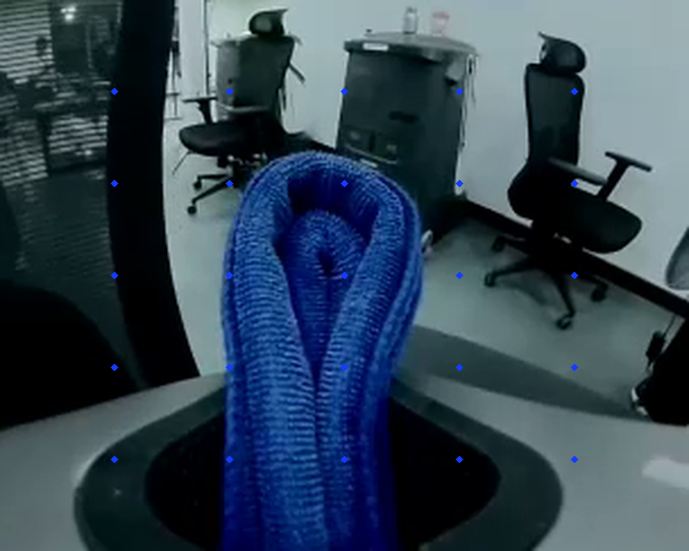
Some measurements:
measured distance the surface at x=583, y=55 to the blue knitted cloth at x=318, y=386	1.93 meters.
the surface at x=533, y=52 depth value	1.45 meters.
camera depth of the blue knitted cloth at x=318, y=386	0.09 meters.
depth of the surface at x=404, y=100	1.37 meters.
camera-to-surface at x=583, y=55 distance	1.24 meters.
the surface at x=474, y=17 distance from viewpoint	1.55 meters.
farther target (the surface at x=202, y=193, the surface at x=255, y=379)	The surface at x=202, y=193.
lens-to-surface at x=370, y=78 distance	1.42 meters.
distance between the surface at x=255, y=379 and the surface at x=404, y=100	1.54 meters.
